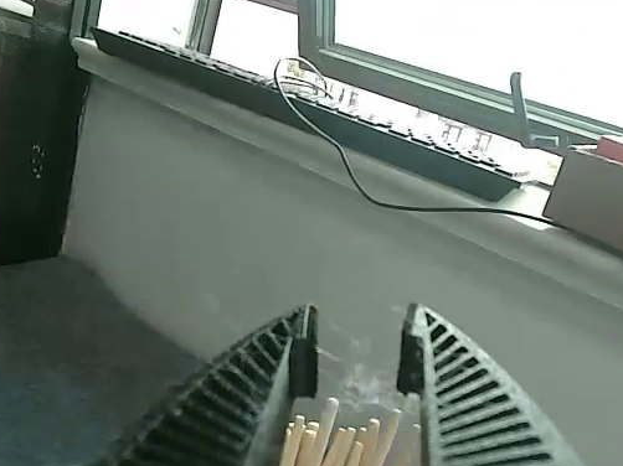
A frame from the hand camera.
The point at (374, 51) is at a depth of 89.5 centimeters.
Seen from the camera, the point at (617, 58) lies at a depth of 68.1 centimeters.
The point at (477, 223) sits 38.9 centimeters from the camera.
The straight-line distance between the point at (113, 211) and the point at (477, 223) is 45.7 centimeters.
